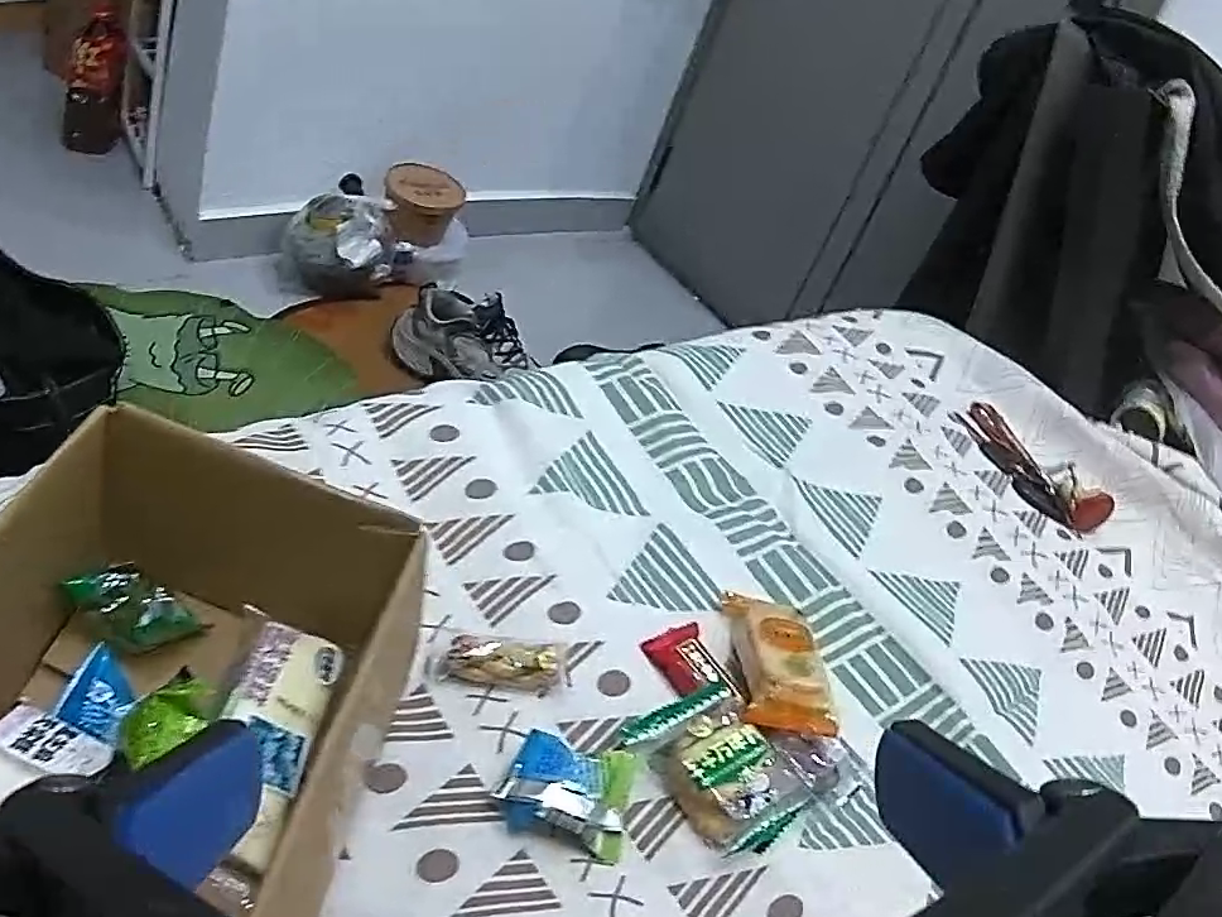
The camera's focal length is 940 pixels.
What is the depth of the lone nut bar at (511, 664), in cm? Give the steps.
Actual span: about 5.9 cm
Opposite edges: (440, 657), (567, 670)
Span in the image = sqrt((567 - 440)^2 + (670 - 657)^2) = 128 px
Distance = focal length * actual span / span in the image = 940 * 5.9 / 128 = 43.3 cm
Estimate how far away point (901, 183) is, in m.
1.386
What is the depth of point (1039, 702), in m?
0.523
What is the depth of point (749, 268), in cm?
168.6
